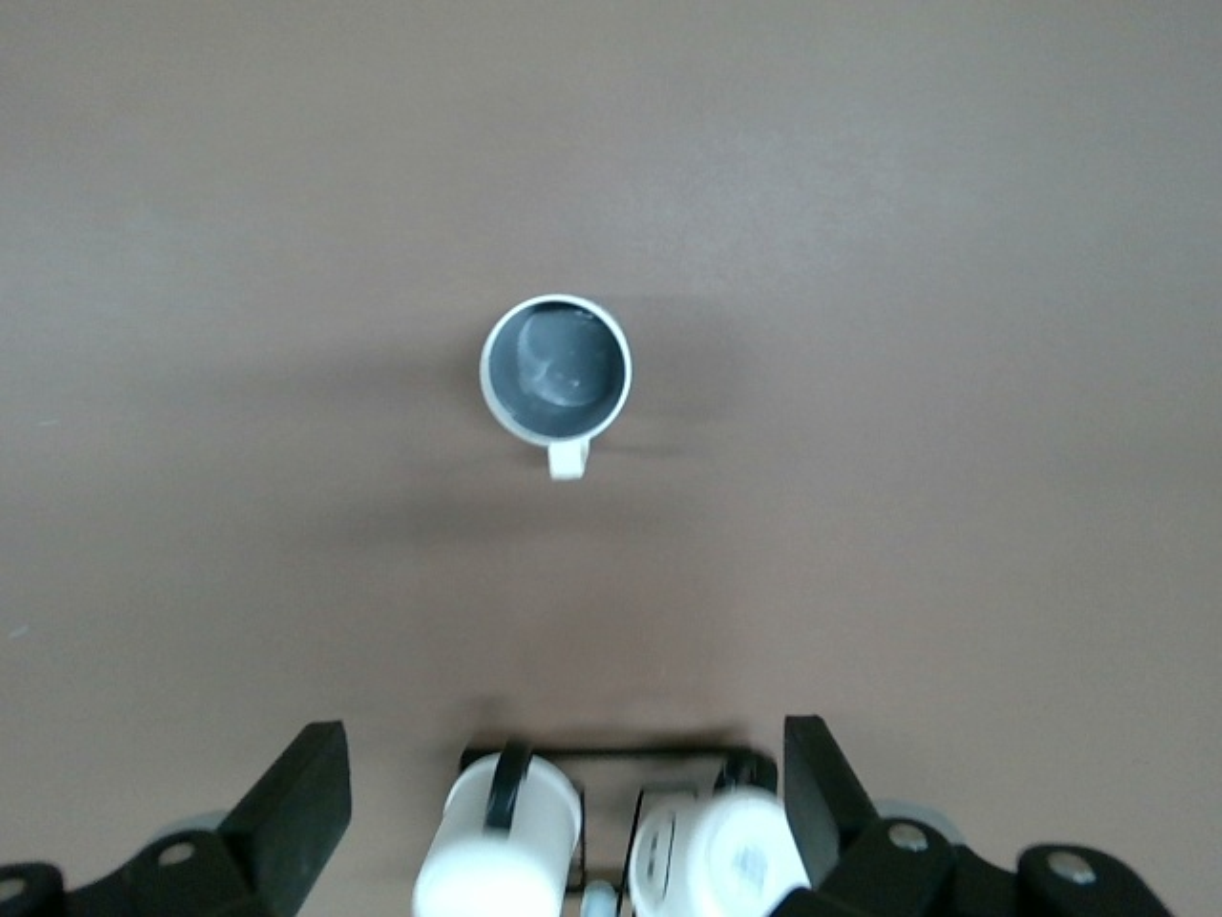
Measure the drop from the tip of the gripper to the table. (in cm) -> 35.5
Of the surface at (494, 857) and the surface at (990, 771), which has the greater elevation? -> surface at (494, 857)
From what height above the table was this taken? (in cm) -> 49.8
